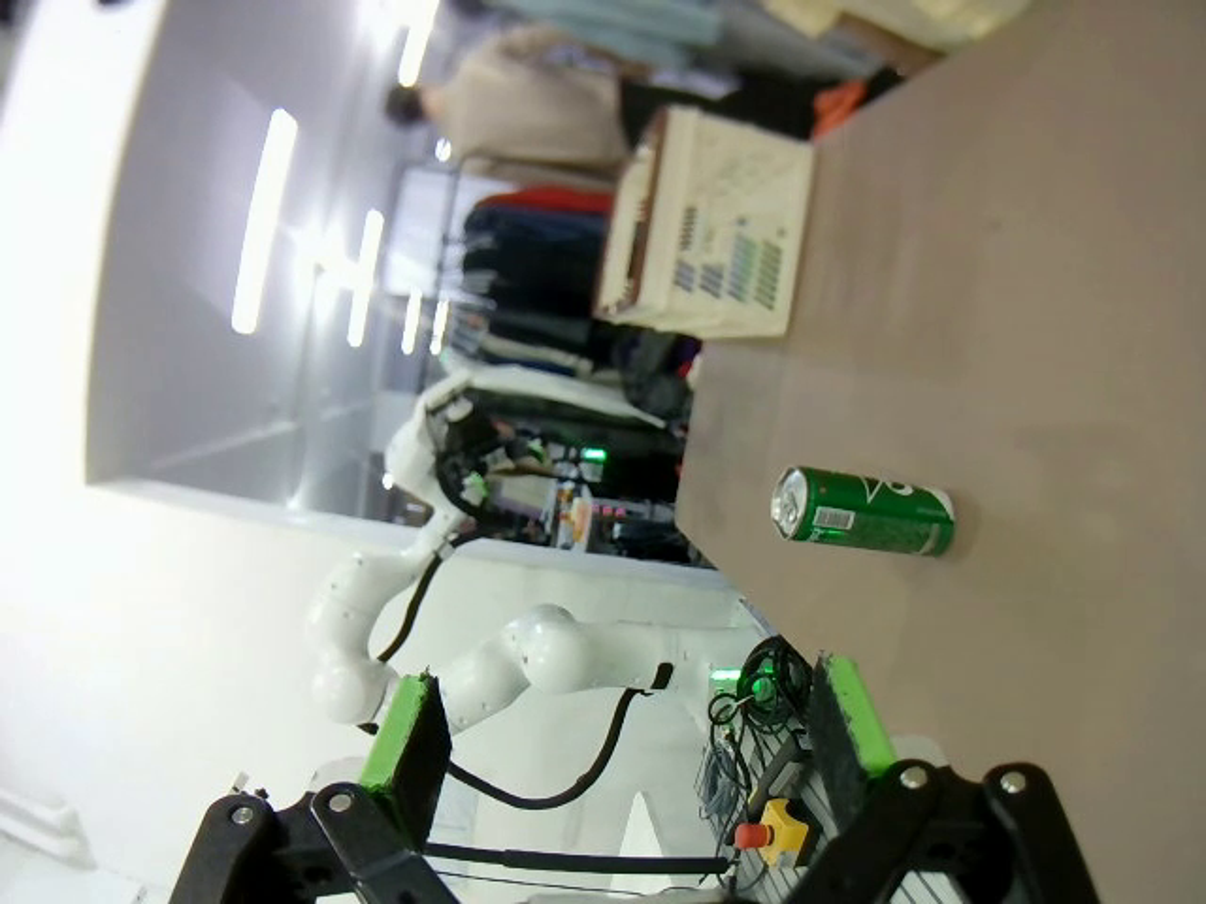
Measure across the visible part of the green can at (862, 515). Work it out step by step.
Real size ~ 4.8 cm
Edge pixels: (858, 546), (868, 477)
Size in the image = sqrt((868 - 858)**2 + (546 - 477)**2) = 70 px
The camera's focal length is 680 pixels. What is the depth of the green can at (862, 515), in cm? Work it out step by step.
Depth = focal length * real size / size in the image = 680 * 4.8 / 70 = 46.6 cm
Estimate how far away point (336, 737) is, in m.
1.805
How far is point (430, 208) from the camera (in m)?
4.031
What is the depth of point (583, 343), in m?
2.085
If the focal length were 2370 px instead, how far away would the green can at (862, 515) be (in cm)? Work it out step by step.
Depth = focal length * real size / size in the image = 2370 * 4.8 / 70 = 162.5 cm
